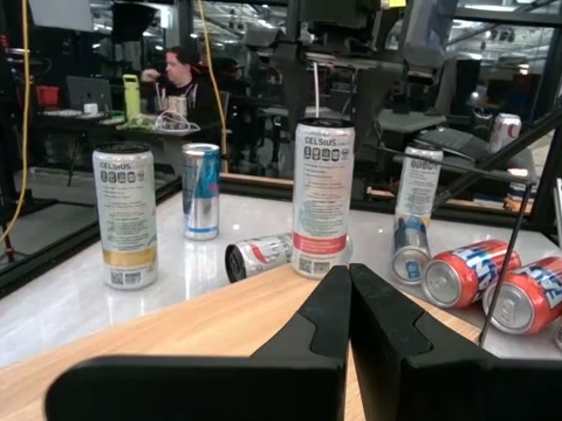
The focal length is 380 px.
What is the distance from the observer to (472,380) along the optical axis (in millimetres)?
37

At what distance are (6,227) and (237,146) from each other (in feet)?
6.000

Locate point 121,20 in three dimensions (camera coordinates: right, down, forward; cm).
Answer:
(-131.1, -156.8, 322.1)

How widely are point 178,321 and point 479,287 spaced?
0.315 m

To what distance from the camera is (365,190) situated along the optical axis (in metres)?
0.749

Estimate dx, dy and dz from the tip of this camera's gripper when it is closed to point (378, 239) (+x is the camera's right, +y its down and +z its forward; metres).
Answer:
(0.144, 0.027, 0.508)

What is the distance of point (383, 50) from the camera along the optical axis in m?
0.338

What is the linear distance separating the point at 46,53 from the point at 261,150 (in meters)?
1.807

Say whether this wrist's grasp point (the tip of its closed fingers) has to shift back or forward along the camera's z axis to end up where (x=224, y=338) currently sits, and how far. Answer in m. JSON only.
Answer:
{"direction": "forward", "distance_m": 0.184}

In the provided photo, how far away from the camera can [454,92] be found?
129.97 inches

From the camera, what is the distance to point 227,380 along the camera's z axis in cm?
3.5

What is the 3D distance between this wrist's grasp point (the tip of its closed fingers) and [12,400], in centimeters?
23.3

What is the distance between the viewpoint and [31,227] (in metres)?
2.628

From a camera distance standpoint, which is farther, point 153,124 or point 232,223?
point 153,124

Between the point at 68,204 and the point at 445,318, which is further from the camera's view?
the point at 68,204

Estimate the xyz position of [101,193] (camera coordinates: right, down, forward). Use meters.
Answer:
(-0.181, -0.017, 0.396)

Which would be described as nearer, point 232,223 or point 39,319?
point 39,319

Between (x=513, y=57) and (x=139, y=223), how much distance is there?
144.62 inches

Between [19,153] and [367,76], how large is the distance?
2811 mm

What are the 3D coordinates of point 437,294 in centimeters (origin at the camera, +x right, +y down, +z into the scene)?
(17.9, 9.6, 42.1)

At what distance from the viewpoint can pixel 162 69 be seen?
238.4cm

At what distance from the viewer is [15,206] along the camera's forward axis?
2.612 meters

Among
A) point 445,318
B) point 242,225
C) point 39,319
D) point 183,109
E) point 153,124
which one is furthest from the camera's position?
point 183,109

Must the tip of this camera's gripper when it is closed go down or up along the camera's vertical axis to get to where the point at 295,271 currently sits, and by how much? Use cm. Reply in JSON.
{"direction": "down", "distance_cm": 4.4}

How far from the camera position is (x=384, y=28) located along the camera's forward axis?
33.9 centimetres

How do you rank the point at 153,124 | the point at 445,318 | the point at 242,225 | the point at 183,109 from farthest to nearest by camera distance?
the point at 183,109
the point at 153,124
the point at 242,225
the point at 445,318

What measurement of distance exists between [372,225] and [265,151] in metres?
2.917
